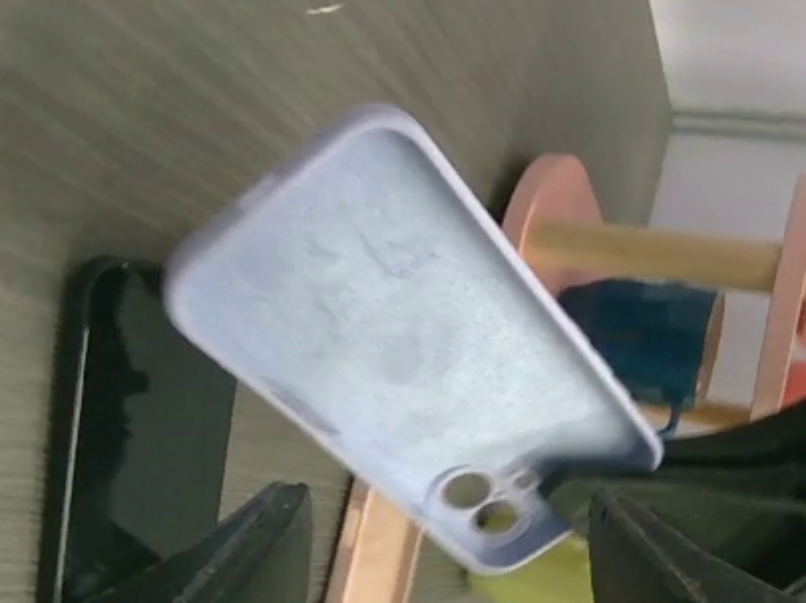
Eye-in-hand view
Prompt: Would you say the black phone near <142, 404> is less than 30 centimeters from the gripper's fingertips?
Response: yes

